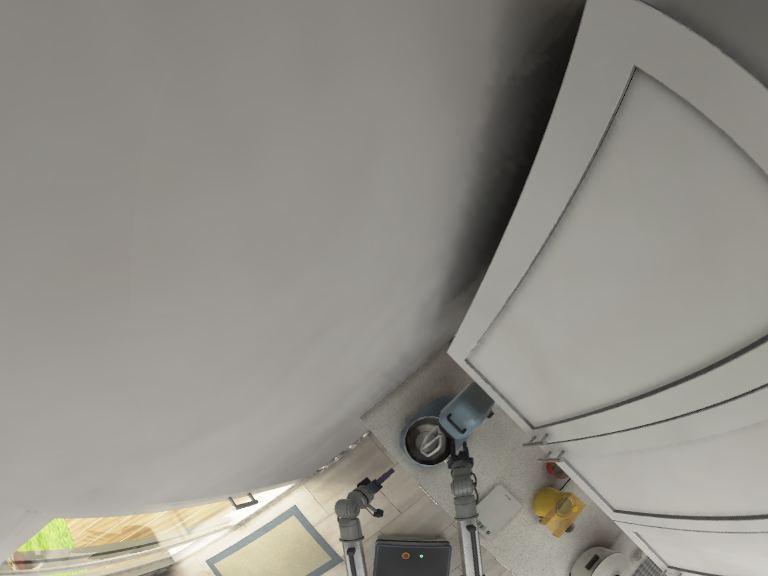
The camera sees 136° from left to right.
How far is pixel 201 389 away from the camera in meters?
0.369

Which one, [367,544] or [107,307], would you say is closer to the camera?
[107,307]

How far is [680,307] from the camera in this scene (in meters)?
0.255

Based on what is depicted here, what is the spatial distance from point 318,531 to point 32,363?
2.350m

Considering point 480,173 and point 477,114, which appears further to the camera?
point 480,173

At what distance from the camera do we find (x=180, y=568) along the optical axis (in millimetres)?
1526

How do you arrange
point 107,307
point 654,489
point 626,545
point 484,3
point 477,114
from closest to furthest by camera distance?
point 107,307, point 484,3, point 477,114, point 654,489, point 626,545

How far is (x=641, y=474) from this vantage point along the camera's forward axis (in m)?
0.443

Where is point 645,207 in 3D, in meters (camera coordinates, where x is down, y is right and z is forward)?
(-0.081, 0.262, 0.242)

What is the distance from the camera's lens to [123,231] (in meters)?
0.171

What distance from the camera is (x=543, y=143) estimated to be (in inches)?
11.58

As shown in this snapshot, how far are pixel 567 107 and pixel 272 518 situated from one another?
263.8 cm

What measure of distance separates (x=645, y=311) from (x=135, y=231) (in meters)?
0.516

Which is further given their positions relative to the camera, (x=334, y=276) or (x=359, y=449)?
(x=359, y=449)

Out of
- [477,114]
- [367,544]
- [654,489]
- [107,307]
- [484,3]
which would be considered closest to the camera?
[107,307]

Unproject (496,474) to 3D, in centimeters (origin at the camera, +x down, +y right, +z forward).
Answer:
(84.0, 50.7, 122.7)

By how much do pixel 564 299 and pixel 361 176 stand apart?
333 millimetres

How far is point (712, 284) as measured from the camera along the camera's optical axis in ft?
0.677

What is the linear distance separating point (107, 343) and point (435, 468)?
4.492 ft

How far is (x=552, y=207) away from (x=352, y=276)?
279 mm

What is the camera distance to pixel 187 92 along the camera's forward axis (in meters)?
0.144

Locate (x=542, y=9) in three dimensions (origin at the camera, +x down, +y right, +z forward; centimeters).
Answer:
(-36.5, 20.8, 27.4)

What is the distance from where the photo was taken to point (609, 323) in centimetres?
36.7
